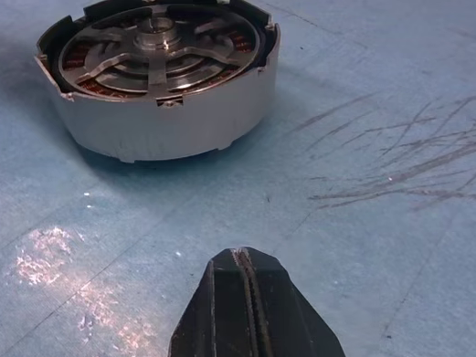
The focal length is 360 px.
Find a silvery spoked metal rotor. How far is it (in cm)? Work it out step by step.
Location: (154, 52)
Opposite edges: (62, 52), (257, 52)
Size in the image = 257 - 62 = 195 px
Physical size ≈ 8.2 cm
Distance from the camera = focal length × physical size / size in the image = 360 × 8.2 / 195 = 15.1 cm
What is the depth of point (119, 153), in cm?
13.5
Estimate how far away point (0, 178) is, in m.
0.14
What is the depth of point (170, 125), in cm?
12.5
